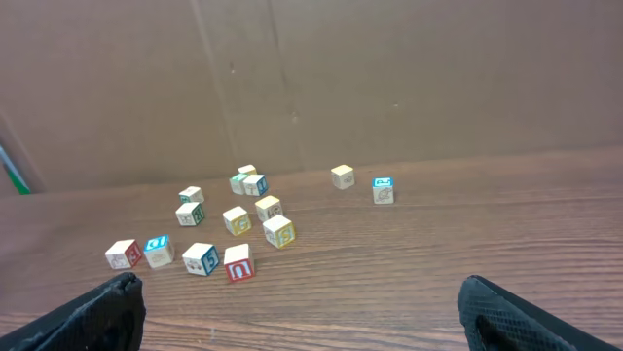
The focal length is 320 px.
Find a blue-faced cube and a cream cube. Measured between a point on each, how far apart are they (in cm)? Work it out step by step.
Blue-faced cube: at (382, 183), depth ≈ 48.0 cm
Cream cube: at (237, 215), depth ≈ 47.6 cm
Gap in the image plane ≈ 22.5 cm
Depth gap = 48.0 - 47.6 = 0.4 cm
Distance = √(gap in the image plane² + depth gap²) = √(22.5² + 0.4²) = 22.5 cm
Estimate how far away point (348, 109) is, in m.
0.591
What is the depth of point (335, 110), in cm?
59.6
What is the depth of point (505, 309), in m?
0.073
